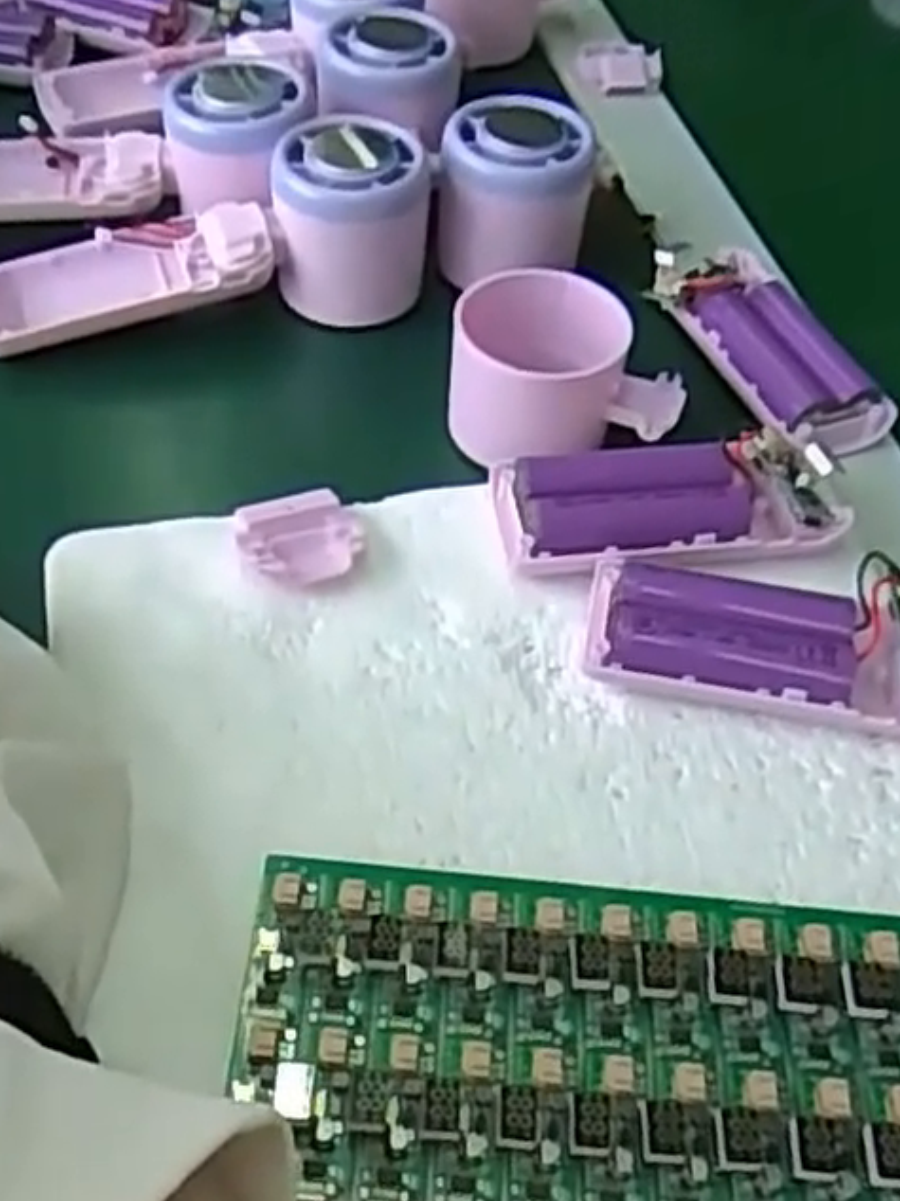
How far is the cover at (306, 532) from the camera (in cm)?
39.3
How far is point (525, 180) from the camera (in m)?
0.46
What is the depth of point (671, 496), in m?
0.39
